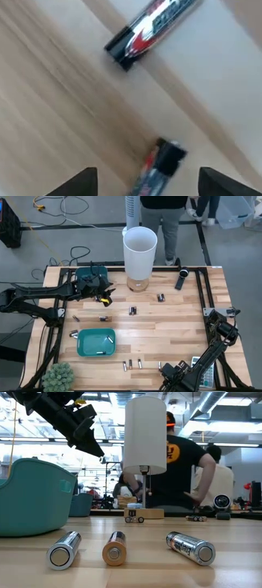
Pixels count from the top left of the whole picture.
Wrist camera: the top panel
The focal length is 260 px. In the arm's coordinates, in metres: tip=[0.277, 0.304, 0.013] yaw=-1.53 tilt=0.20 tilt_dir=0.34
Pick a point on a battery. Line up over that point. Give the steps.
Battery: at (148, 192)
Spot straight below the gripper: (147, 173)
Error right in the picture ≈ 0.001 m
Error up in the picture ≈ -0.009 m
Picture right, in the arm's axes = (cos(yaw), sin(yaw)) = (cos(-1.53), sin(-1.53)) = (0.041, -0.999)
Picture up, in the arm's axes = (-sin(yaw), cos(yaw)) = (0.999, 0.041)
Move = error right · picture right + error up · picture up = 0.001 · (0.041, -0.999) + (-0.009) · (0.999, 0.041) = (-0.009, -0.001) m
Goal = tip + move = (0.277, 0.304) + (-0.009, -0.001) = (0.268, 0.303) m
Length of the move = √((-0.009)² + (-0.001)²) = 0.009 m
Already lined up (within 0.02 m)? 0.009 < 0.02, so yes
